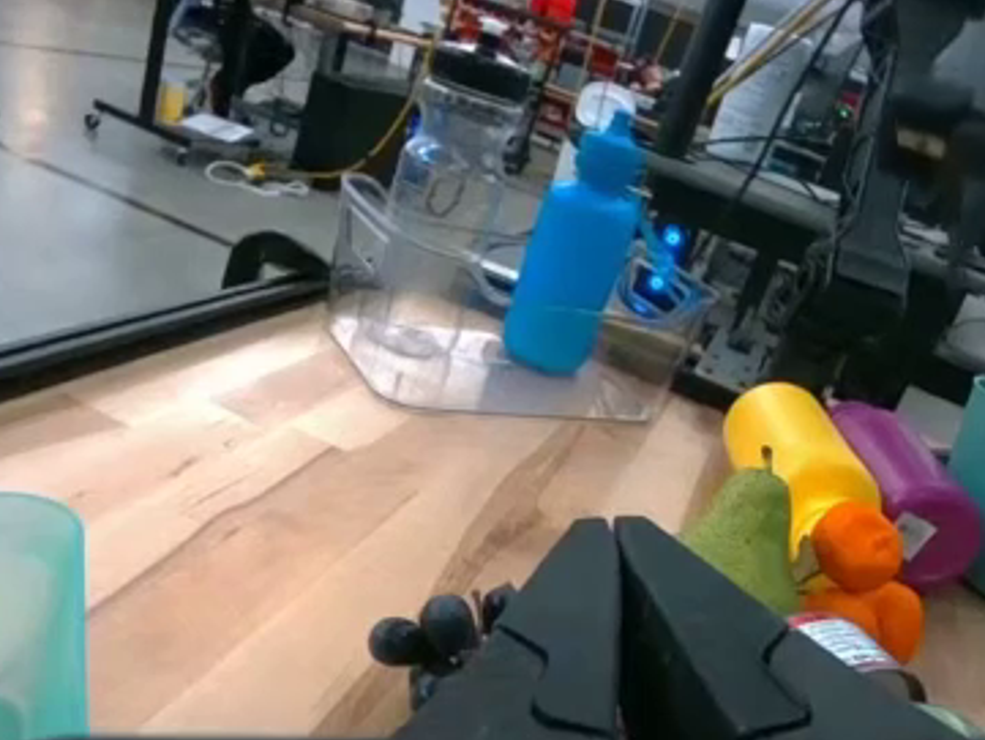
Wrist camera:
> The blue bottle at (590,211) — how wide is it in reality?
7.3 centimetres
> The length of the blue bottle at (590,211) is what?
19.2 centimetres
